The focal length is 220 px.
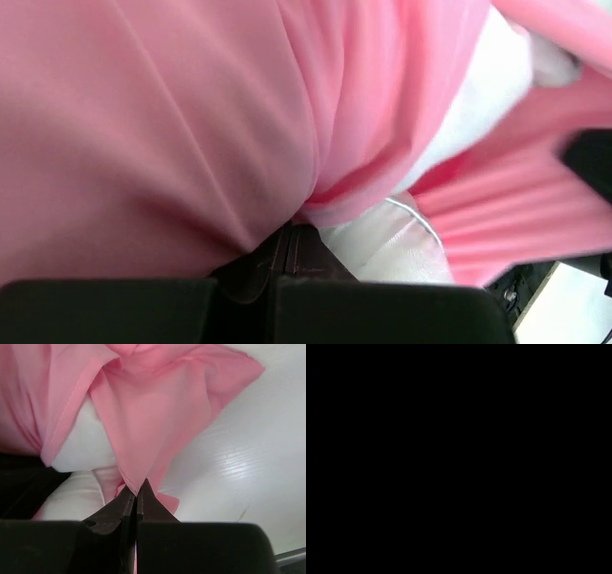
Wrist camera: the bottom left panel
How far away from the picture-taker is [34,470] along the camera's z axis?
18.6cm

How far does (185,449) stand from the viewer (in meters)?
0.27

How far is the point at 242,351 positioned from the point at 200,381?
6.2 cm

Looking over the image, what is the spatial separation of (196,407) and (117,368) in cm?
8.7

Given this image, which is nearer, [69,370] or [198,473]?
[69,370]

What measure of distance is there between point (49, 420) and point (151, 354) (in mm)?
119

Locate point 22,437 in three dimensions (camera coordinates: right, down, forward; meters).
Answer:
(-0.122, -0.020, 0.203)

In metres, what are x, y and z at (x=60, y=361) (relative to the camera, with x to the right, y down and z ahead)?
(-0.082, -0.086, 0.192)

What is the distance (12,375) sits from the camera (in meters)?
0.20

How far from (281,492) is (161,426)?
0.619 ft

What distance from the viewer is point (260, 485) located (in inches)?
11.11

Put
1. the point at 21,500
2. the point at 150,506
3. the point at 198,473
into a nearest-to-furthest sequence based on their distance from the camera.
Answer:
the point at 150,506, the point at 21,500, the point at 198,473

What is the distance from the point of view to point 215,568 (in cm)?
3.0

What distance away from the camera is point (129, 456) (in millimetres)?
191

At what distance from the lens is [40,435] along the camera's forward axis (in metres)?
0.20

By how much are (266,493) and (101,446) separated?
0.22 meters

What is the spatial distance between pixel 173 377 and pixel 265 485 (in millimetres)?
179

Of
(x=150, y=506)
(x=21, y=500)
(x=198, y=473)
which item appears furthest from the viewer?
(x=198, y=473)

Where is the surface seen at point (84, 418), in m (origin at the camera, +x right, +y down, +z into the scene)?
(-0.059, -0.035, 0.188)

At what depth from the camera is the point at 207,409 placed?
0.752 feet

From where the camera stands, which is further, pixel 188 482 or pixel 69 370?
pixel 188 482

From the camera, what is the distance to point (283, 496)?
11.24 inches
